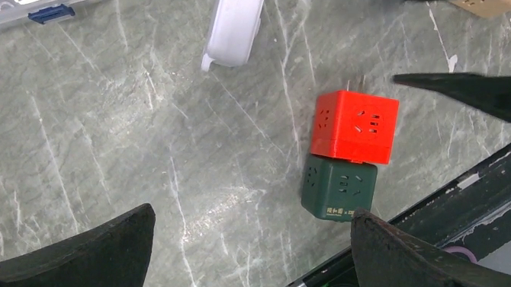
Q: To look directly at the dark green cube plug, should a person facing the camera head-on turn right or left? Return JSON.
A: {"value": "left"}
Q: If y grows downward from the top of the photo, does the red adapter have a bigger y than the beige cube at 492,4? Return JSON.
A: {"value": "yes"}
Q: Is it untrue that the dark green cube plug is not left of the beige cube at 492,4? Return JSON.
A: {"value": "yes"}
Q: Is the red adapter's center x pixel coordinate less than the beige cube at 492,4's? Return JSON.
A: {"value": "yes"}
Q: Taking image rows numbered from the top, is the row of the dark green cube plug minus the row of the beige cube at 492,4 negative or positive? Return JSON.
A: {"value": "positive"}
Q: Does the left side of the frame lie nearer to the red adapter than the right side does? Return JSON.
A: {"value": "no"}
